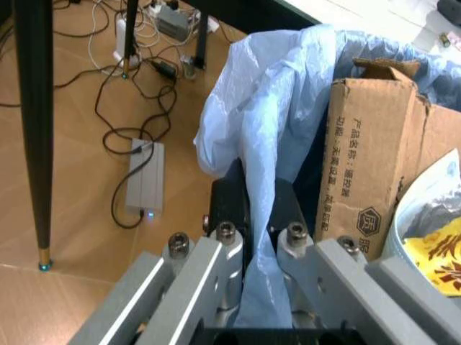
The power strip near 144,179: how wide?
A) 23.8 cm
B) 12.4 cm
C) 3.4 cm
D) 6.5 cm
B
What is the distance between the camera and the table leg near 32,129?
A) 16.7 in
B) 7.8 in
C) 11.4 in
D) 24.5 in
A
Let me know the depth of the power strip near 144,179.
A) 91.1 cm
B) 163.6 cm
A
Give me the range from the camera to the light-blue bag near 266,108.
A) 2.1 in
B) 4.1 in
B
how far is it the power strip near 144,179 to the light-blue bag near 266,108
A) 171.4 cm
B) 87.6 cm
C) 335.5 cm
B
